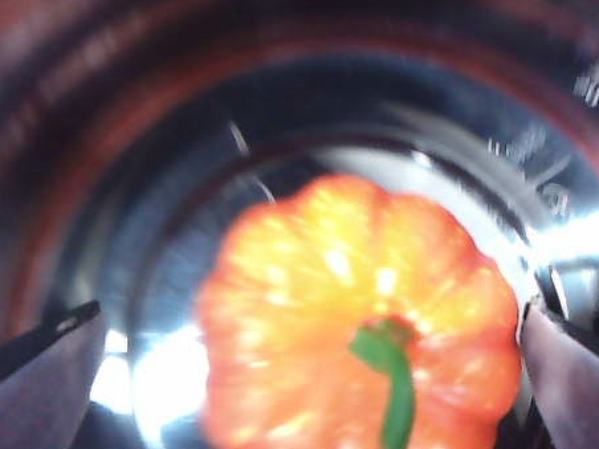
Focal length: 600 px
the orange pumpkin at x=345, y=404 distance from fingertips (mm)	27
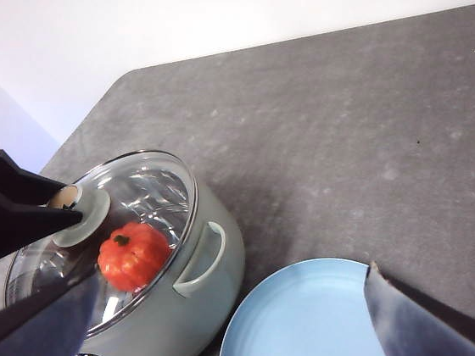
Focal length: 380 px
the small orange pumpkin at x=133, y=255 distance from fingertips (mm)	303
